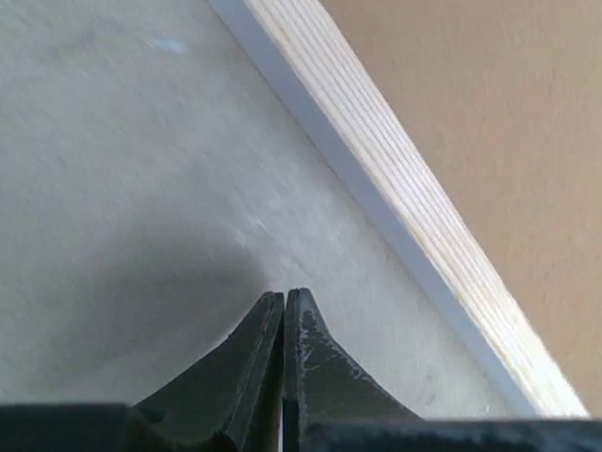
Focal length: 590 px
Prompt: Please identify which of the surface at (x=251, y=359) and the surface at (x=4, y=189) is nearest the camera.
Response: the surface at (x=251, y=359)

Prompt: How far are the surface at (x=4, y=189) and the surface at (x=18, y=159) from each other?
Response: ~0.007 m

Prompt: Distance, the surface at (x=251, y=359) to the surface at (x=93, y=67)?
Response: ~0.075 m

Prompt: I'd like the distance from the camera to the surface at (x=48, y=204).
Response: ~0.131 m

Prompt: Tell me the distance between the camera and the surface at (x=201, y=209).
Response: ~0.146 m

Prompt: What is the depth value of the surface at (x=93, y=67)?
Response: ~0.129 m

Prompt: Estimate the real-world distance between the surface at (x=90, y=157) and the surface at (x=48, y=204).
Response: ~0.014 m

